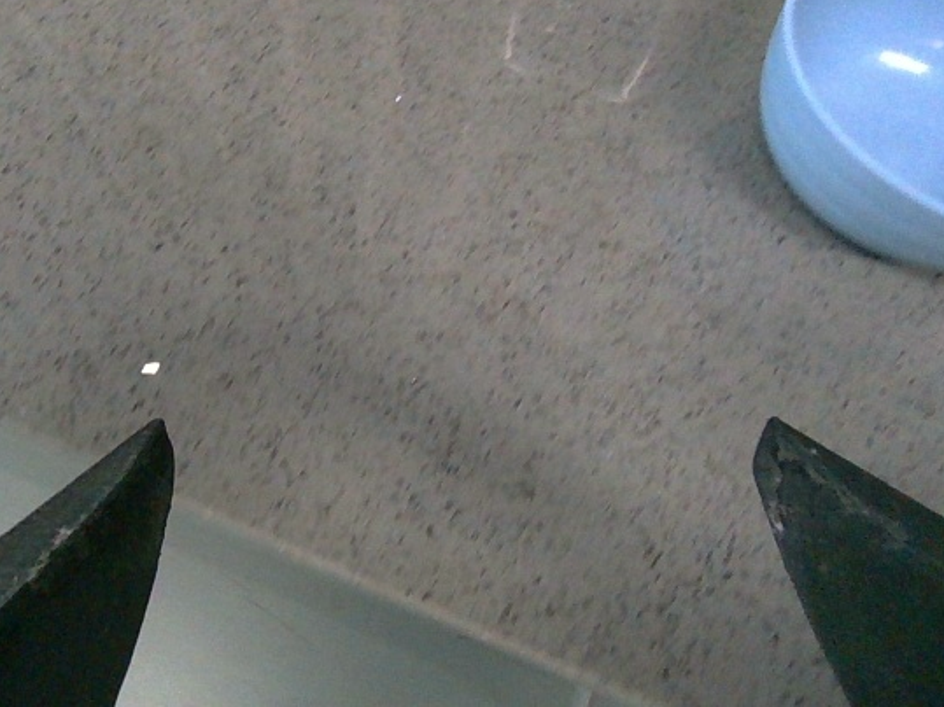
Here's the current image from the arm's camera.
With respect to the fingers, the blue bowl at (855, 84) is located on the right.
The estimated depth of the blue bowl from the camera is 29 cm.
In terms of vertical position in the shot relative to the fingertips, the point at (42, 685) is further down.
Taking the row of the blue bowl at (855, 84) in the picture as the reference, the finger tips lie below it.
